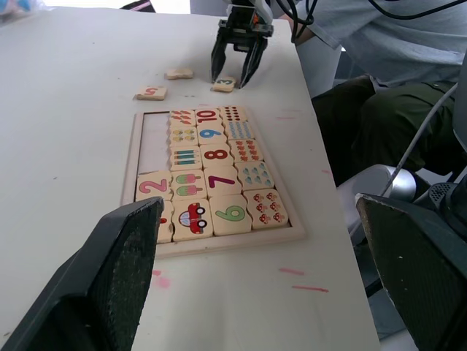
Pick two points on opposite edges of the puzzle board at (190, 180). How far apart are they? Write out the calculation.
Actual size ≈ 13.2 cm
Edge pixels: (123, 189), (276, 169)
Size in pixels = √((276 - 123)² + (189 - 169)²) = 154 px
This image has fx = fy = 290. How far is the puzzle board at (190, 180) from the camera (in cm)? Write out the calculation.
Distance = focal length × actual size / size in pixels = 290 × 13.2 / 154 = 24.9 cm
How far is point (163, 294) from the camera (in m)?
0.169
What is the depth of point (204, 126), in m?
0.305
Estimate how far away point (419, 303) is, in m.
0.070
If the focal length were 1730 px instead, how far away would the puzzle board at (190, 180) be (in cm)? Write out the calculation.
Distance = focal length × actual size / size in pixels = 1730 × 13.2 / 154 = 148.3 cm
